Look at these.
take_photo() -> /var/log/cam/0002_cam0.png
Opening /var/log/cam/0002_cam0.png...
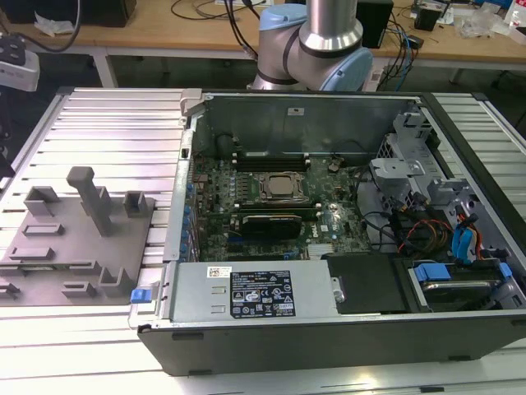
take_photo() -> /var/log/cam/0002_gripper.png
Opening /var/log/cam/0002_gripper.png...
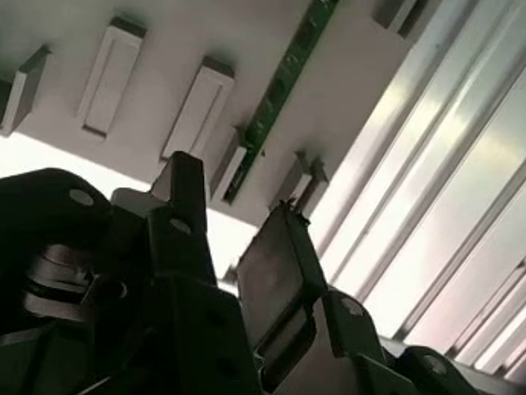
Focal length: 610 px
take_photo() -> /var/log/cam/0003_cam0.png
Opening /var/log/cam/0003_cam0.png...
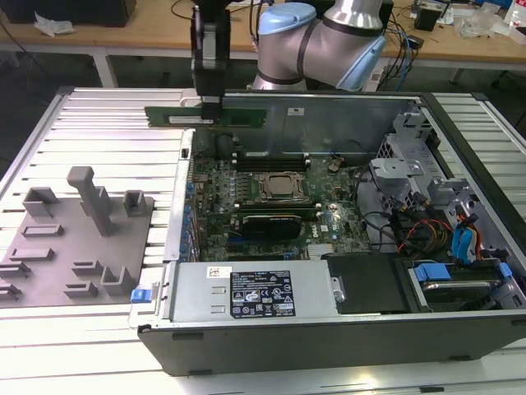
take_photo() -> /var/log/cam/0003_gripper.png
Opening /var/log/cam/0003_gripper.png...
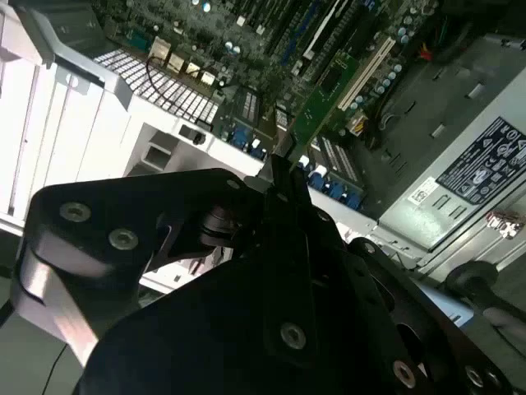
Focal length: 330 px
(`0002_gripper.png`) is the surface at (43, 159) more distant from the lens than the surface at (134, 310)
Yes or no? yes
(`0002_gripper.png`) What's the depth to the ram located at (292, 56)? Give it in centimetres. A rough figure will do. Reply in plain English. Approximately 30 cm.
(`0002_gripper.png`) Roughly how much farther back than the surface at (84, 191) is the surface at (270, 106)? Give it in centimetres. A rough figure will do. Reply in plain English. My estimate is 19 cm.
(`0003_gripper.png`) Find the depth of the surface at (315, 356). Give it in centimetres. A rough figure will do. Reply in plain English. That's 6 cm.
